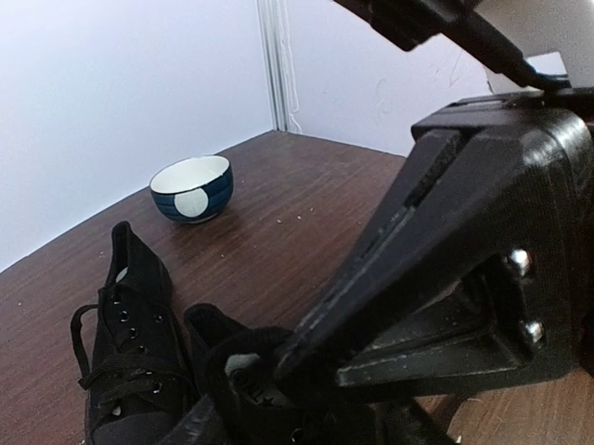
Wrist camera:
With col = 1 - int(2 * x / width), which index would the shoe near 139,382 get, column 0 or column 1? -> column 1
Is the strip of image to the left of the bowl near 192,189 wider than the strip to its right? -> no
